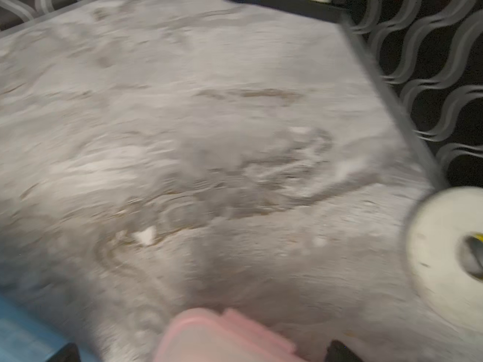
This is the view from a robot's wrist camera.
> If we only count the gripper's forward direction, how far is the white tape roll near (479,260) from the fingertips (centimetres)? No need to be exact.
13cm ahead.
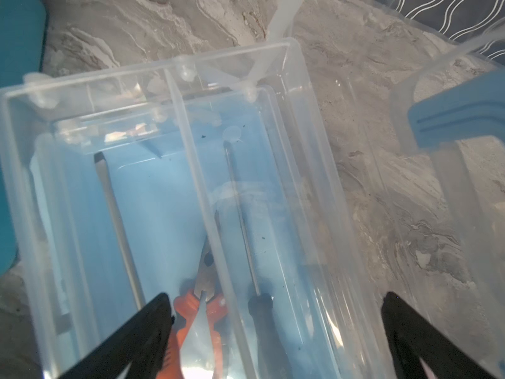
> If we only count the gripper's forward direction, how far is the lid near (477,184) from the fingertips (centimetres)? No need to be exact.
22cm ahead.
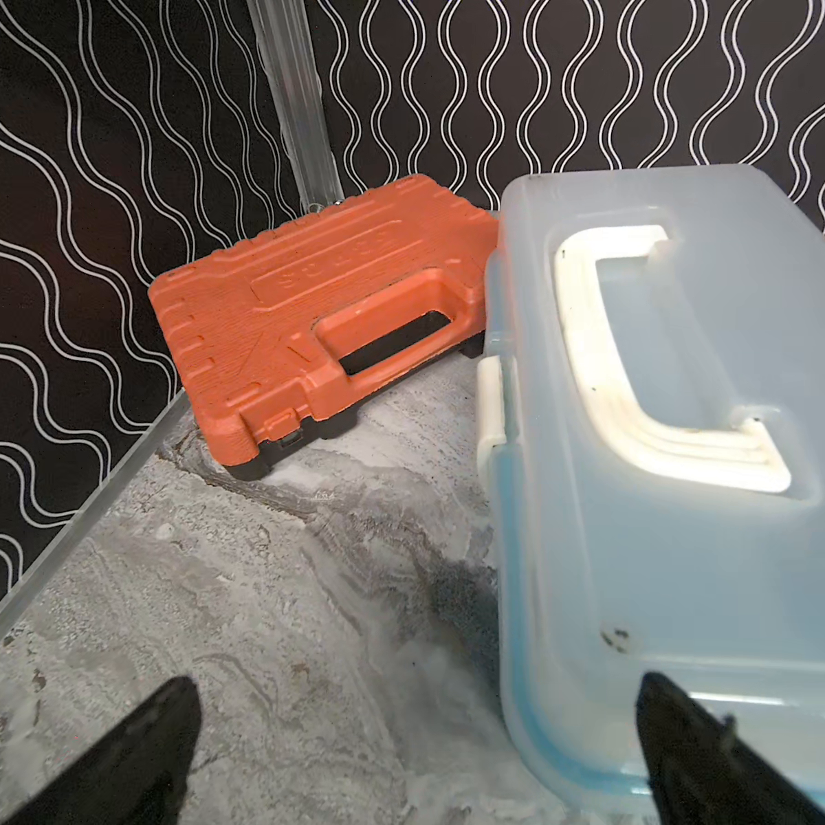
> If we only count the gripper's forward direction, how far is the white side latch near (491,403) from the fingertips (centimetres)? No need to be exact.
10cm ahead.
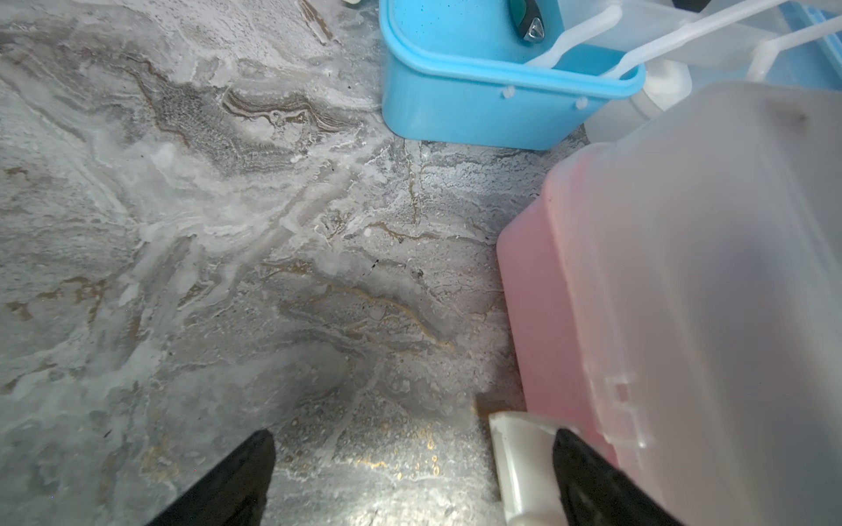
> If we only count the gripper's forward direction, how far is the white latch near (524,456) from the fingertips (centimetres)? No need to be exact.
3cm ahead.
